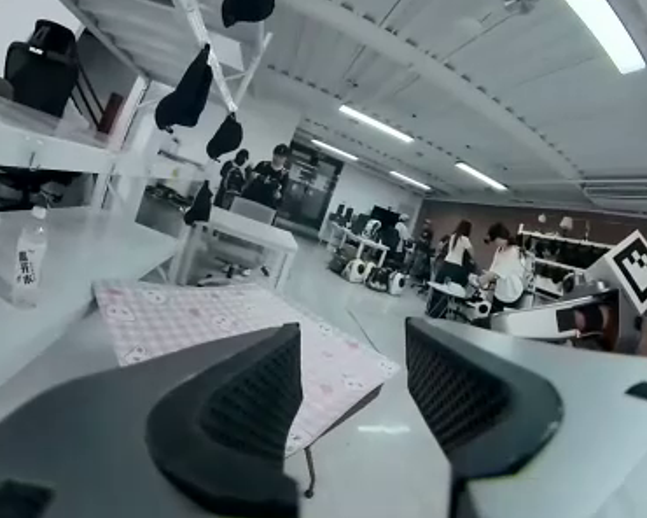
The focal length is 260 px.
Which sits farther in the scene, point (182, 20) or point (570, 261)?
point (570, 261)

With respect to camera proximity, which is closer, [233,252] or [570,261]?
[233,252]

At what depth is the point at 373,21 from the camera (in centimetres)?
173.5

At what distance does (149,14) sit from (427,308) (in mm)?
4222

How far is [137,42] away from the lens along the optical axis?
72.5 cm

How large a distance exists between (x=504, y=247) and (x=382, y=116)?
8.780 feet

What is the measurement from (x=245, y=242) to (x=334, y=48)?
7.651 ft

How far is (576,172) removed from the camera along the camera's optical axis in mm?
2706

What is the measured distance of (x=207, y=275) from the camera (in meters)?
2.459

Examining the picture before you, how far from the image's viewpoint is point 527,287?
237.0cm

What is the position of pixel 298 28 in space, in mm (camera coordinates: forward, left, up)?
(2173, 337, 2459)

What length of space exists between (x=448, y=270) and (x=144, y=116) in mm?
3813

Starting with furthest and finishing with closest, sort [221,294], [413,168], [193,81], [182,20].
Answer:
1. [413,168]
2. [221,294]
3. [193,81]
4. [182,20]

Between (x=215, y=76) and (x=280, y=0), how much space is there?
5.564 feet

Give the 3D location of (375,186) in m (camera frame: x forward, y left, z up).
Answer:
(4.379, -0.891, 1.235)

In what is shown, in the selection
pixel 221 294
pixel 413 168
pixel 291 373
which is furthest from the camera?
pixel 413 168

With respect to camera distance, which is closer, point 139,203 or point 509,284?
point 139,203

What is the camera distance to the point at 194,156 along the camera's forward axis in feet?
13.836

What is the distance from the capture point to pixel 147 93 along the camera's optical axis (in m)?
1.239

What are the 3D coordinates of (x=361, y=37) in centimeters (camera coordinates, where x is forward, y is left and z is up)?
(181.7, -31.4, 197.0)

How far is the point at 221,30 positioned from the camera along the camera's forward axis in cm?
113.8

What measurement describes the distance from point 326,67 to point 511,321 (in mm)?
3604

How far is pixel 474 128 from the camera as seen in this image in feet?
9.528
